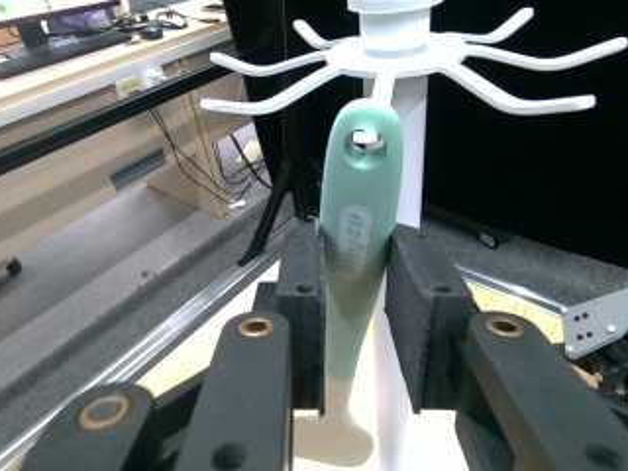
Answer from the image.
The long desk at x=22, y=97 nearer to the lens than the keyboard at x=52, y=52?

yes

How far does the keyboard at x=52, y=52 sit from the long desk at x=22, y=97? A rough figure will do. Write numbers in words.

thirty-two centimetres

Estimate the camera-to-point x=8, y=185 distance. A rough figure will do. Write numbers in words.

one hundred eighteen centimetres

